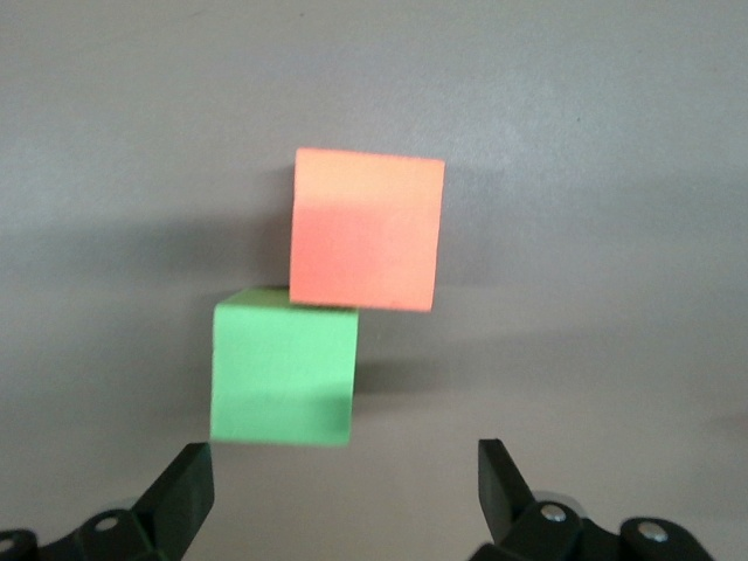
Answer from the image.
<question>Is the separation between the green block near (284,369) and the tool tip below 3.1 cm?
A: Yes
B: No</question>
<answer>B</answer>
